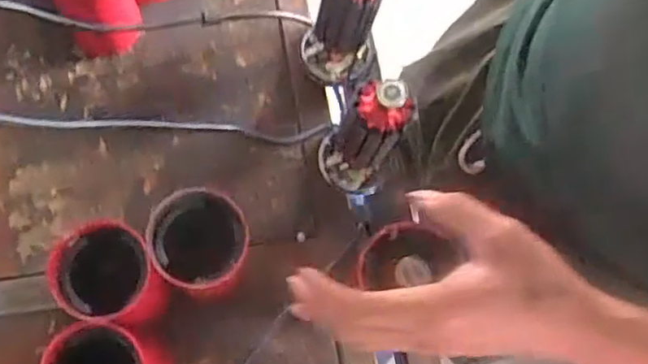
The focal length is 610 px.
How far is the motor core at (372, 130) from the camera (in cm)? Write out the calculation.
Opposite edges: (399, 80), (332, 186)
Actual size ≈ 11.4 cm
Apparent size = √((399 − 332)² + (186 − 80)²) = 125 px
Depth = focal length × actual size / apparent size = 610 × 11.4 / 125 = 55.6 cm
